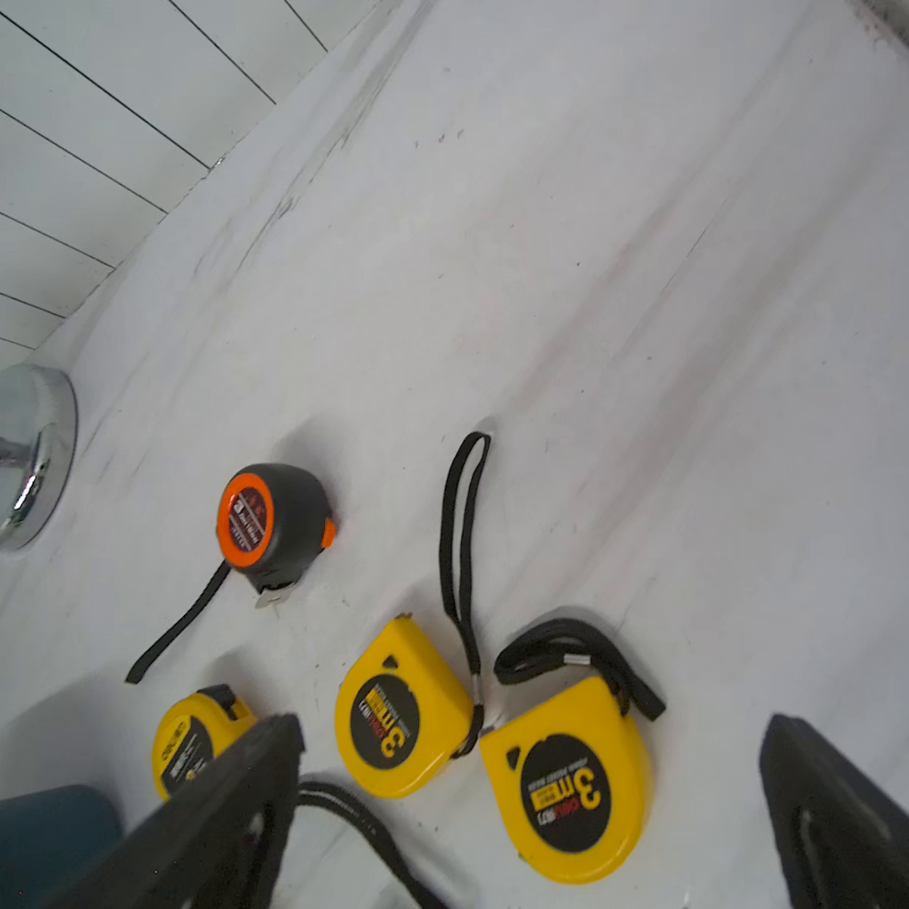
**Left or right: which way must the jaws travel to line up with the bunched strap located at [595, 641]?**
right

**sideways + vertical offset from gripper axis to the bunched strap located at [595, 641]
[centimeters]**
right 2.5; down 6.6

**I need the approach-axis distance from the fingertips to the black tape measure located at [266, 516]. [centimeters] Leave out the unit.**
15.0

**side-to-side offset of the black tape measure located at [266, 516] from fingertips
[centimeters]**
left 13.2

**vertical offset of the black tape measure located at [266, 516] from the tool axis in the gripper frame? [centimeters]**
down 5.0

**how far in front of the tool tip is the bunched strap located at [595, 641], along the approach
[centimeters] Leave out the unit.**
9.0

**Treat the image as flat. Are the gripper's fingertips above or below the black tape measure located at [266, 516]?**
below

